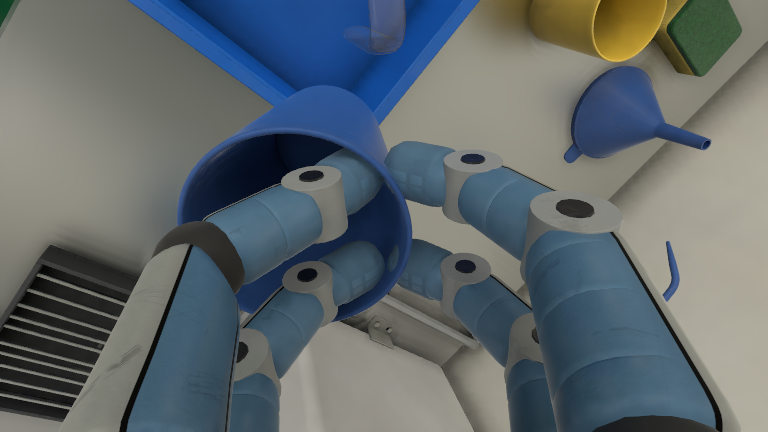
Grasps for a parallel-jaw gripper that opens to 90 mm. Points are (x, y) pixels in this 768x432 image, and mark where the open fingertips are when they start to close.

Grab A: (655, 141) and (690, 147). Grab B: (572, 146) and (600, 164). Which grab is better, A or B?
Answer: A

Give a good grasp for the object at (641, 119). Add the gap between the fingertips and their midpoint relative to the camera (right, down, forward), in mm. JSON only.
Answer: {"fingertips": [[663, 161], [696, 110]], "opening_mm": 57, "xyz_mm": [314, -84, 416]}

